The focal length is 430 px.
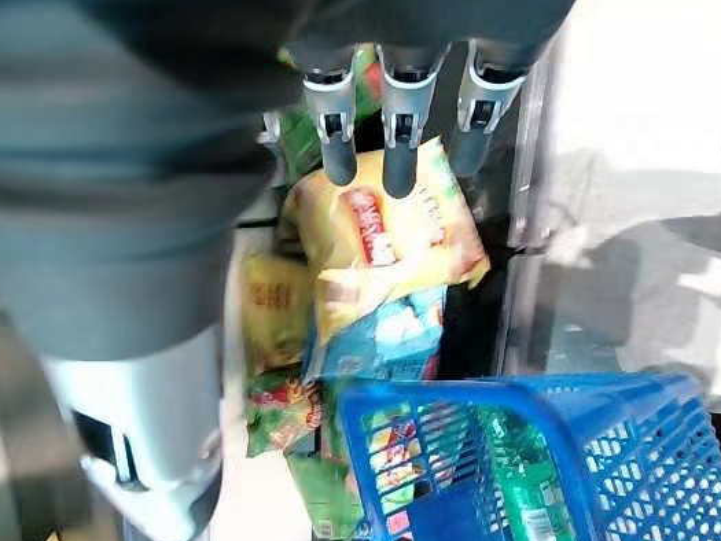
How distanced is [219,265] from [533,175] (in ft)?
2.152

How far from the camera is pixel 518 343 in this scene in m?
0.692

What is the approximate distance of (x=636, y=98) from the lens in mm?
584

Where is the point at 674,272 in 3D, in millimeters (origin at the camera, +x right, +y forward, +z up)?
(402, 587, -3)

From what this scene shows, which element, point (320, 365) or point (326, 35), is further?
point (320, 365)

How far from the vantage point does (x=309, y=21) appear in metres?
0.070

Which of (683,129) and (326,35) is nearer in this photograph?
(326,35)

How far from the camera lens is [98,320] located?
6.0 cm

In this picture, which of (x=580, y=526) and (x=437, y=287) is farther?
(x=437, y=287)

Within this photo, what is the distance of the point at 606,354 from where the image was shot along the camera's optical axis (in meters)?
0.635

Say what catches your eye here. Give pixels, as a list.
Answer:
- yellow snack bag (379, 227)

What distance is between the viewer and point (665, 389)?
37.5 cm

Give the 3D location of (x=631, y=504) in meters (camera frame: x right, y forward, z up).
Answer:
(0.178, 0.296, -0.155)

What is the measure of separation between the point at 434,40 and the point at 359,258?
1.430 ft

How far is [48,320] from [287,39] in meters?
0.053

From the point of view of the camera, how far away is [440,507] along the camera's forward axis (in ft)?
1.544

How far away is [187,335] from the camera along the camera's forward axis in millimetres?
66

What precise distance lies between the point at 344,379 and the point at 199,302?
1.713ft
